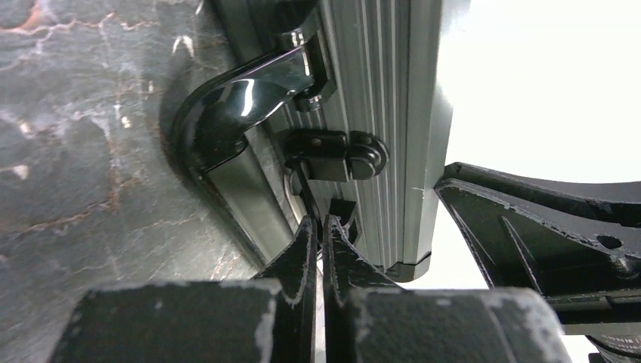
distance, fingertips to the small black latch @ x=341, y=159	33mm
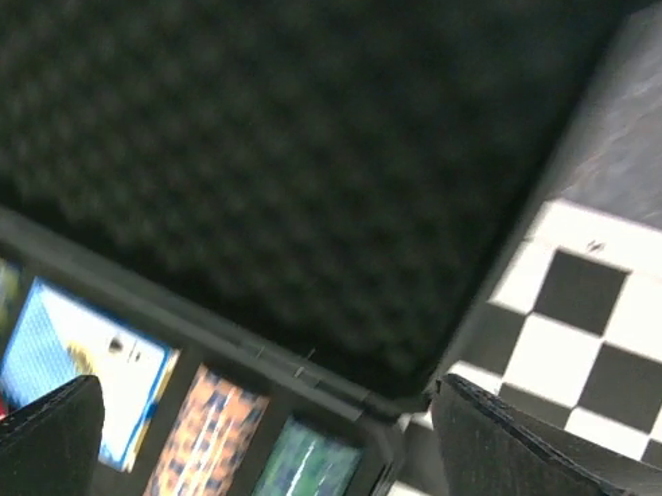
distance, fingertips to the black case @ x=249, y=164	125mm
